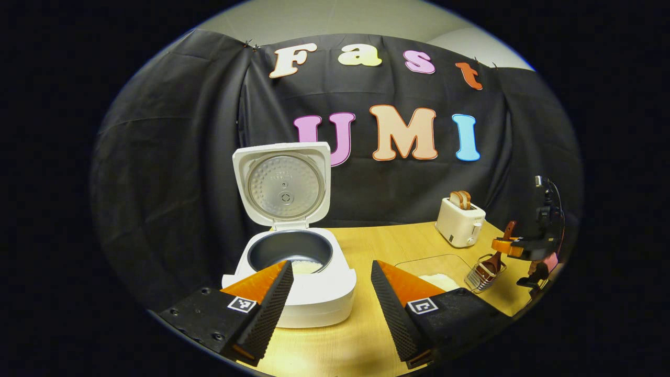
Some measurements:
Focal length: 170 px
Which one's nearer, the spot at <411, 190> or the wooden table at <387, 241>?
wooden table at <387, 241>
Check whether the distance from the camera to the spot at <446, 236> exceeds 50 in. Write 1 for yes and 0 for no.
0
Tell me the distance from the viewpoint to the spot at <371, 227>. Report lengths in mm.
733
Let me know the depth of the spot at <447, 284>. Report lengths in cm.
29.3
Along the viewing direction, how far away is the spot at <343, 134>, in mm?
725
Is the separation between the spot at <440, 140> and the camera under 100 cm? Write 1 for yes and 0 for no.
1
